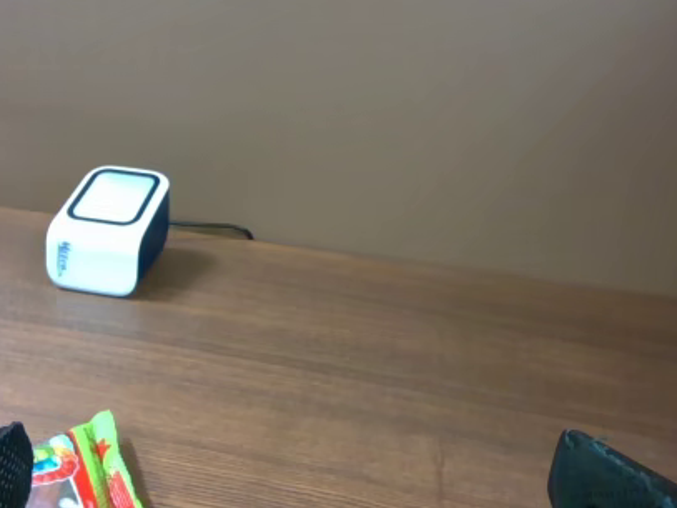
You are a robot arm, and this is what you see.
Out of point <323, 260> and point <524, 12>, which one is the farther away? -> point <323, 260>
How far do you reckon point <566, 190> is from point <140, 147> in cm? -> 46.5
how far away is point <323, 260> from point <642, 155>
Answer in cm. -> 34.0
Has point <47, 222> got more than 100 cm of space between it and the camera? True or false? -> False
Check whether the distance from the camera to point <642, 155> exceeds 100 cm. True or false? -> False
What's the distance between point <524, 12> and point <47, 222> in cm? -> 56.0
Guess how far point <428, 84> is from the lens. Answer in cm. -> 54.8
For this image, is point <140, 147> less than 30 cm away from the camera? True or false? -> False
